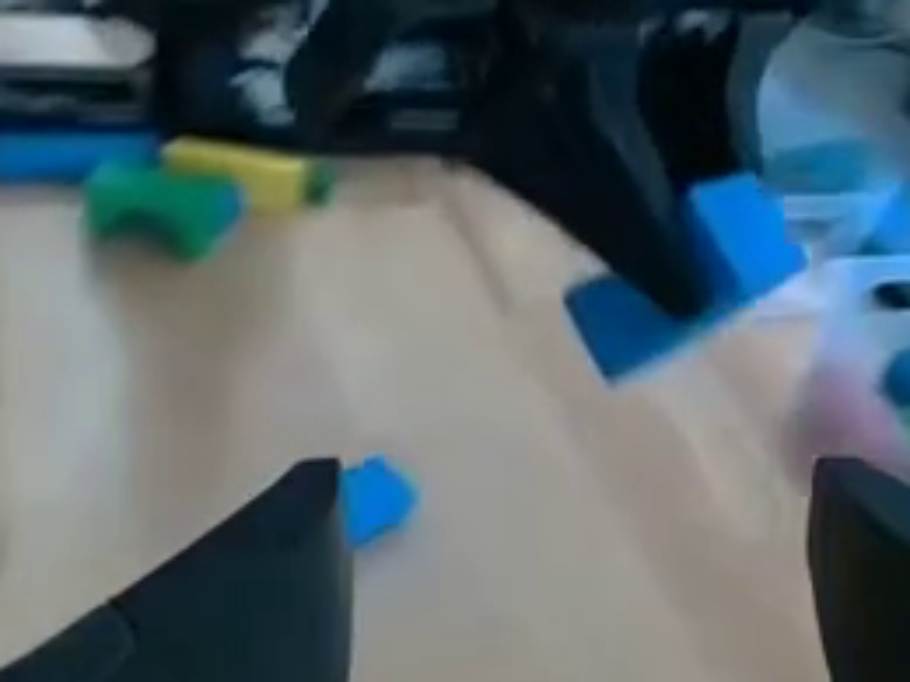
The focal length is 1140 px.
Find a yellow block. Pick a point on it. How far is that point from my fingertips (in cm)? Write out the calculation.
Where the fingertips would meet: pixel (583, 528), depth ≈ 10.9 cm
Yellow block: pixel (285, 183), depth ≈ 62.0 cm
Forward = object depth − fingertip depth = 62.0 − 10.9 = 51.1 cm
Right of the fingertips ≈ -11.3 cm
Down from the fingertips ≈ -10.1 cm
Total distance = √(forward² + right² + down²) = √(51.1² + (-11.3)² + (-10.1)²) = 53.3 cm
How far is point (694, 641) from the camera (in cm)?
42.8
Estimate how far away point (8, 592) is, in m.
0.385
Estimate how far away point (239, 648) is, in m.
0.070
